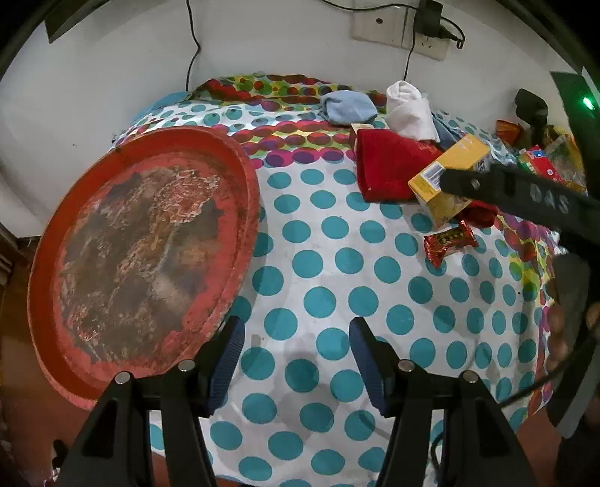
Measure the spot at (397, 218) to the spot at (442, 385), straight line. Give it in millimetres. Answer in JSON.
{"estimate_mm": 168}

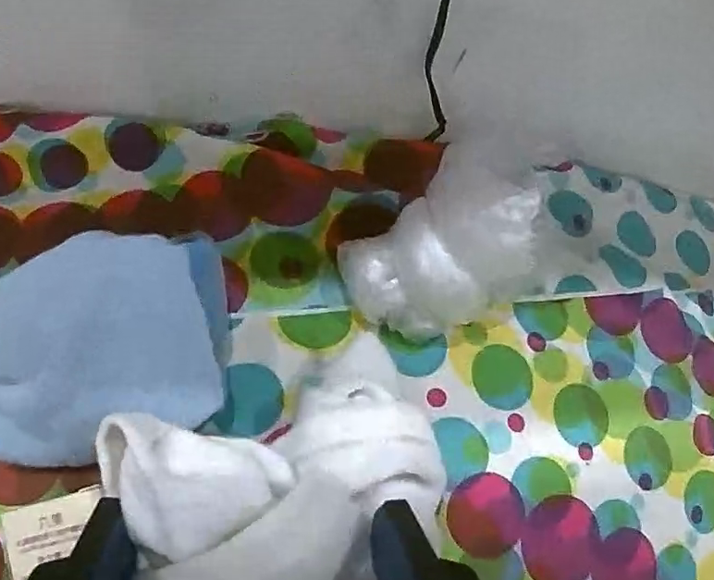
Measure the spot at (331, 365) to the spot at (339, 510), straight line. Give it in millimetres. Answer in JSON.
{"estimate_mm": 66}

